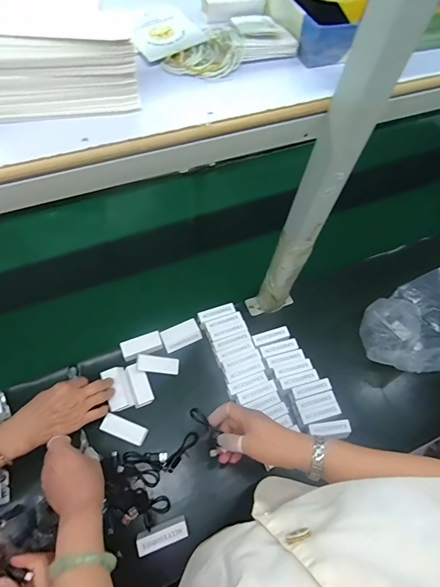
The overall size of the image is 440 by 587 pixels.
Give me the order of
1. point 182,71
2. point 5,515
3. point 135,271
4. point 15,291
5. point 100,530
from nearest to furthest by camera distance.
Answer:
point 182,71, point 100,530, point 5,515, point 15,291, point 135,271

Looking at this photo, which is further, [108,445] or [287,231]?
[108,445]

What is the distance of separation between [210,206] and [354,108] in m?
0.674

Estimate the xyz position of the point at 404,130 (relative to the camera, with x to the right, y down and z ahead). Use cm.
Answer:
(71.1, -62.8, 132.8)

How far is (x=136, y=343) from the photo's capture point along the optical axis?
0.663 meters

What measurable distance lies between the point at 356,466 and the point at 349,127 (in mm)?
384

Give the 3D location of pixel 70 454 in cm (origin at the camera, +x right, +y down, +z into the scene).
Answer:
(-20.8, 22.3, 47.7)

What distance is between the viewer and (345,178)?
41.7 cm

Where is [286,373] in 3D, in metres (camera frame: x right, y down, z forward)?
(0.126, 0.152, 0.653)

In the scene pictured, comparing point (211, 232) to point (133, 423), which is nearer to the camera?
point (133, 423)

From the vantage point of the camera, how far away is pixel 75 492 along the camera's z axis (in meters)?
0.441

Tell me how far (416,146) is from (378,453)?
140.6 centimetres

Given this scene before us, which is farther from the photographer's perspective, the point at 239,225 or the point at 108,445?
the point at 239,225

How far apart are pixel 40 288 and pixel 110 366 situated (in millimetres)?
371

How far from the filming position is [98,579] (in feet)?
1.183

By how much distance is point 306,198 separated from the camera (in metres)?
0.470

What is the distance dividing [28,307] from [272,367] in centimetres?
62.9

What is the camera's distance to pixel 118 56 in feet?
0.922

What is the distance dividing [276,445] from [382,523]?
0.621ft

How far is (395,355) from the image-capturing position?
651 millimetres

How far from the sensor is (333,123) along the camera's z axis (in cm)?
37.5

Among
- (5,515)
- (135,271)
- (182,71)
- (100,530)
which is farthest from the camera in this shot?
(135,271)

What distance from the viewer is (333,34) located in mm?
363
